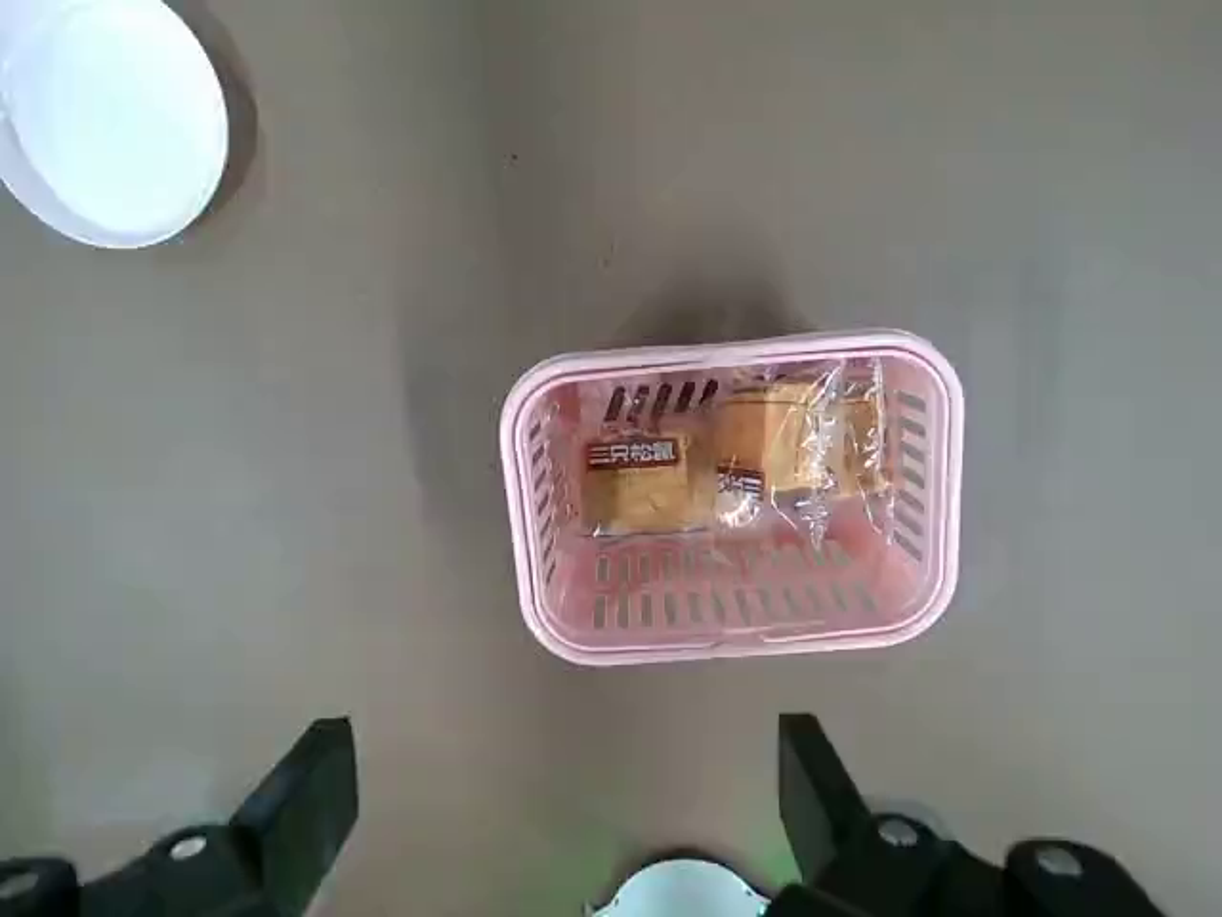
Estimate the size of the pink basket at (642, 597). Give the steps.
Actual span ≈ 27.7 cm
Edges: (509, 514), (959, 482)
Span in pixels = √((959 - 509)² + (514 - 482)²) = 451 px
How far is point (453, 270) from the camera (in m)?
0.57
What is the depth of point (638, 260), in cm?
56.2
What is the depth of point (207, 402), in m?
0.60
